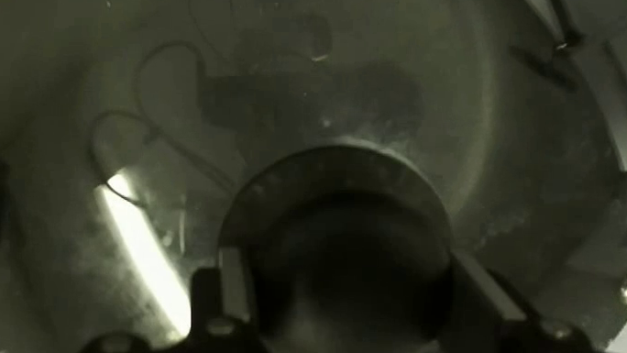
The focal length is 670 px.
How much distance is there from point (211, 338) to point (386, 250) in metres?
0.053

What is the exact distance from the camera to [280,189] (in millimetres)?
167

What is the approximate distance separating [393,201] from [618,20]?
0.331 feet

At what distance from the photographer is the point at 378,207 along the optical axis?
0.159 meters

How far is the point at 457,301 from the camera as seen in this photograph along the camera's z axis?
0.160 metres

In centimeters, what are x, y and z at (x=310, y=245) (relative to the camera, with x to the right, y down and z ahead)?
(-0.1, 1.6, 15.5)

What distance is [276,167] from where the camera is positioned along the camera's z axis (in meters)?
0.173

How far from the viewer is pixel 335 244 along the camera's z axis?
0.155 metres

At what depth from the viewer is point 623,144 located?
8.83 inches

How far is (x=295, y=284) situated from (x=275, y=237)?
0.012 meters

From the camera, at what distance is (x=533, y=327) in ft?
0.440

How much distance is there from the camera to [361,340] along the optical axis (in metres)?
0.158

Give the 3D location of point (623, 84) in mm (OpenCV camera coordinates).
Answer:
(92, -27, 220)

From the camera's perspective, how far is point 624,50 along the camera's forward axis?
21.8cm

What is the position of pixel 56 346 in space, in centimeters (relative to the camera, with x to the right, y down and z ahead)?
(-8.5, 5.6, 21.1)
